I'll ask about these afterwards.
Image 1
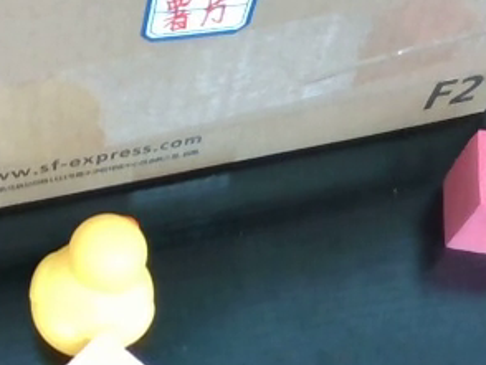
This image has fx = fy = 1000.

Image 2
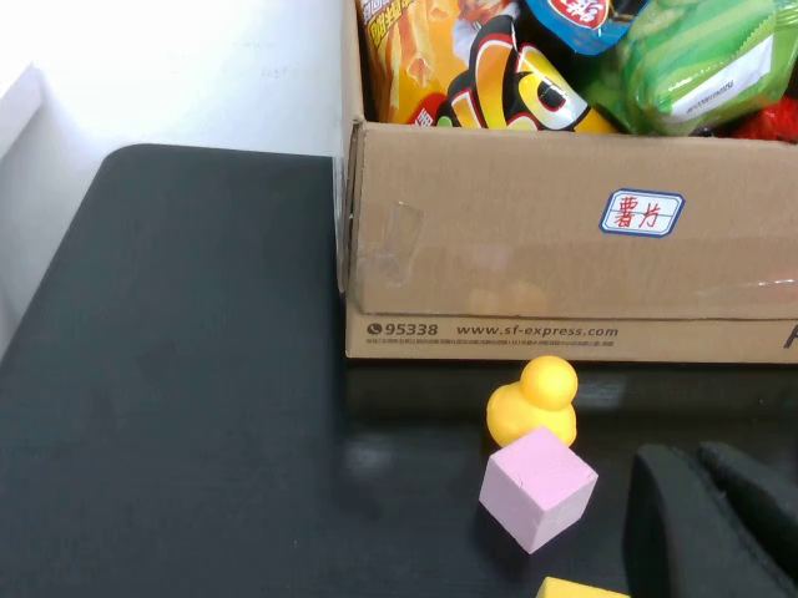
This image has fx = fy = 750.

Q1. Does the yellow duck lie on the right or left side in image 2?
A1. right

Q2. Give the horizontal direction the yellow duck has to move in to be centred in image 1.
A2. right

